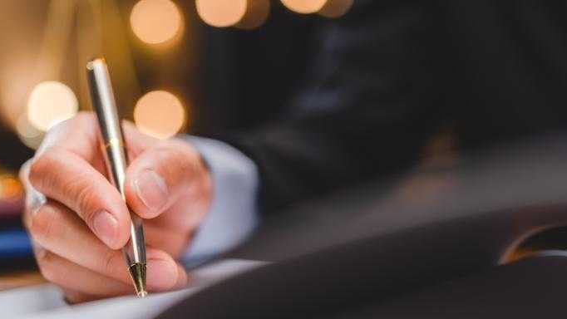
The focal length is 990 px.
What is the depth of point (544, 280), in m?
0.48
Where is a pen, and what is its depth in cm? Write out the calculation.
Pixel: (116, 164)
Edges: (95, 58), (144, 296)
Apparent size = sqrt((144 - 95)**2 + (296 - 58)**2) = 243 px
True size ~ 13.1 cm
Depth = focal length * true size / apparent size = 990 * 13.1 / 243 = 53.4 cm
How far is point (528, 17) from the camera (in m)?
0.89
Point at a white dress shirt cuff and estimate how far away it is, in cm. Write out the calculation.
Pixel: (226, 202)
Edges: (218, 254), (231, 147)
Apparent size = sqrt((231 - 218)**2 + (254 - 147)**2) = 108 px
True size ~ 7.2 cm
Depth = focal length * true size / apparent size = 990 * 7.2 / 108 = 66.0 cm
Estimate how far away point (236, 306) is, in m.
0.43
